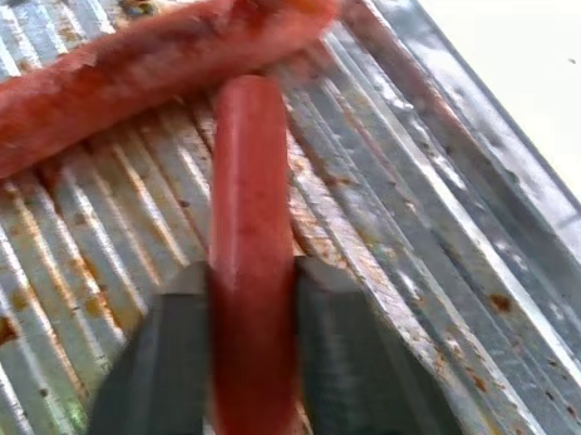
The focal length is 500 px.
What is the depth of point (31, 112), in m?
0.108
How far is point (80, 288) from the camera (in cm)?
11.8
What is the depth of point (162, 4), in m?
0.134
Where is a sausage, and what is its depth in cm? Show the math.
Pixel: (210, 40)
Opposite edges: (111, 35), (143, 109)
Size in the image = √((143 − 111)² + (109 − 35)²) = 81 px
Real size ≈ 1.7 cm
Distance = focal length × real size ÷ size in the image = 500 × 1.7 ÷ 81 = 10.5 cm
